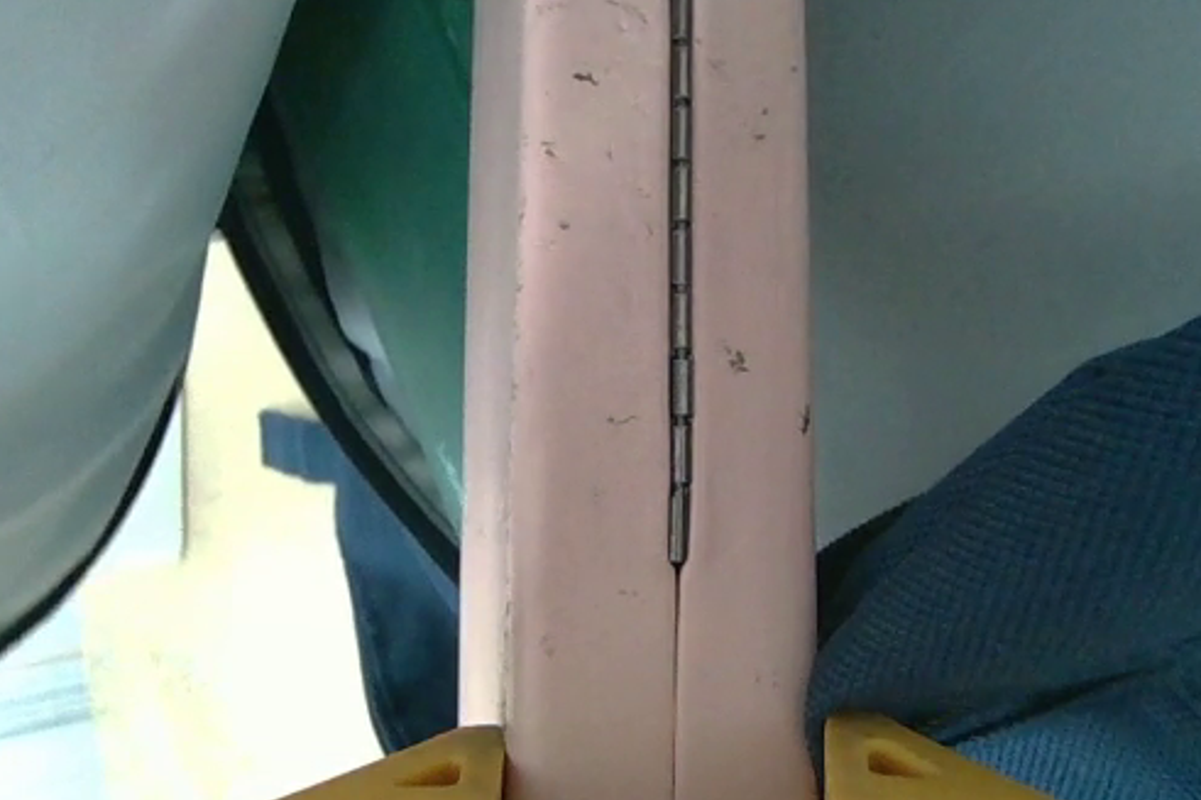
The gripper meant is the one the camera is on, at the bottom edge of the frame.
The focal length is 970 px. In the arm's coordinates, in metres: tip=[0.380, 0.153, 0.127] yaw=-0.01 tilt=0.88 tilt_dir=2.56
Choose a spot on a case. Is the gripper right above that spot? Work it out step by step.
Case: at (644, 453)
Where the gripper would land: (1106, 597)
Gap right in the image ≈ 0.003 m
Gap up in the image ≈ 0.031 m
Image right, in the arm's axes = (cos(yaw), sin(yaw)) = (cos(-0.01), sin(-0.01)) = (1.000, -0.010)
Image up, in the arm's axes = (-sin(yaw), cos(yaw)) = (0.010, 1.000)
Move = gap right · image right + gap up · image up = 0.003 · (1.000, -0.010) + 0.031 · (0.010, 1.000) = (0.003, 0.031) m
Target = tip + move = (0.380, 0.153) + (0.003, 0.031) = (0.383, 0.184) m
Distance to move = √(0.003² + 0.031²) = 0.031 m
Lined up (within 0.02 m)? 0.031 ≥ 0.02, so no
